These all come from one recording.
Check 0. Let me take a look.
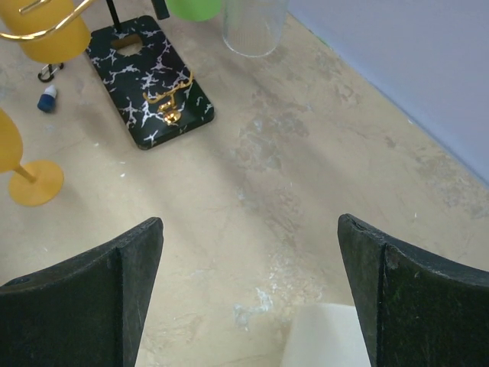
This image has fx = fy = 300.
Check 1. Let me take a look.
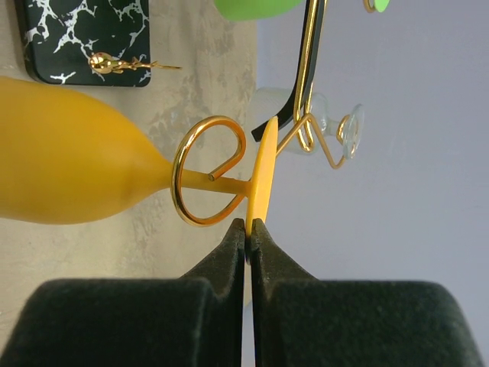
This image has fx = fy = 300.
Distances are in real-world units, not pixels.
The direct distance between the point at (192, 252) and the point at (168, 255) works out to seven centimetres.
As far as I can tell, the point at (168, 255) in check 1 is fifty-three centimetres from the camera.
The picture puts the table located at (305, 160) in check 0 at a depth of fifty centimetres.
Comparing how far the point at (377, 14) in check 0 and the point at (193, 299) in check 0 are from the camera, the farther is the point at (377, 14) in check 0.
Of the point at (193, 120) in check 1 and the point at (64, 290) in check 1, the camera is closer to the point at (64, 290) in check 1.
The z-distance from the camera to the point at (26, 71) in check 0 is fifty-two centimetres.
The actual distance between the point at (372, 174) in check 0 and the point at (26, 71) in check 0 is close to sixty-two centimetres.
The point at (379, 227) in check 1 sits sixty-four centimetres from the camera.
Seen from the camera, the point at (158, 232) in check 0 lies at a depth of fifteen centimetres.
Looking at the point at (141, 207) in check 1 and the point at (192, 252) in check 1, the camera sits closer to the point at (141, 207) in check 1.
